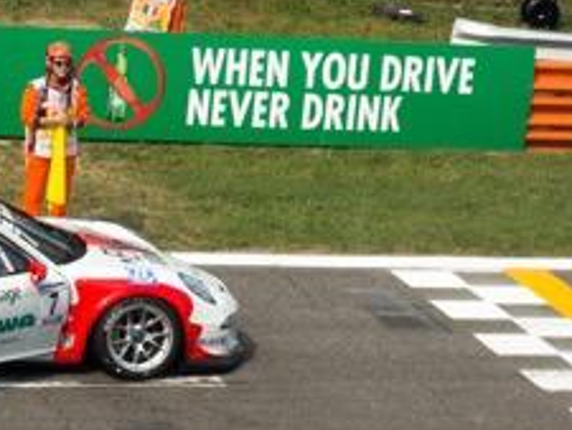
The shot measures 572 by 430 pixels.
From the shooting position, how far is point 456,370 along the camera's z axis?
18.7 m

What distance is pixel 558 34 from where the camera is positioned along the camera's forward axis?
25548mm

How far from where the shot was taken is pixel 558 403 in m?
18.1

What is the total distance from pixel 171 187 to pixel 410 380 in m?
5.21

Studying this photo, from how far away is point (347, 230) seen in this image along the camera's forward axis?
2212 centimetres

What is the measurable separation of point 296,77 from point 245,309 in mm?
4826

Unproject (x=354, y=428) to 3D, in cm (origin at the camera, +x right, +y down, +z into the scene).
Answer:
(43, 135, 1714)

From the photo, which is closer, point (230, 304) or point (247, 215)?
point (230, 304)

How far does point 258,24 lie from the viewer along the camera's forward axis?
2738cm

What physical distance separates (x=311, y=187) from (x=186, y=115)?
155 centimetres

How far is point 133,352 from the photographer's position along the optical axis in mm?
17668

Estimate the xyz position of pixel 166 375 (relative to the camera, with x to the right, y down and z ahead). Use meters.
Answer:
(-0.78, 1.05, 17.83)

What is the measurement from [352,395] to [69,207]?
202 inches

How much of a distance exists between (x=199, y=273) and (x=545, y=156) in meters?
7.29

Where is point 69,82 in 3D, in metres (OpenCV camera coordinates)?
(-1.63, -1.00, 20.51)

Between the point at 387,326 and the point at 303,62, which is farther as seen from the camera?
the point at 303,62

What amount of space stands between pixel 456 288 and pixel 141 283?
3.96 meters

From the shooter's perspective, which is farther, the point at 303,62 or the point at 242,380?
the point at 303,62

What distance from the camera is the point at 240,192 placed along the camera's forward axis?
2300 centimetres

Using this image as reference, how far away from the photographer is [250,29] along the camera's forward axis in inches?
1070

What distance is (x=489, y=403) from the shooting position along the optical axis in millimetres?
17956
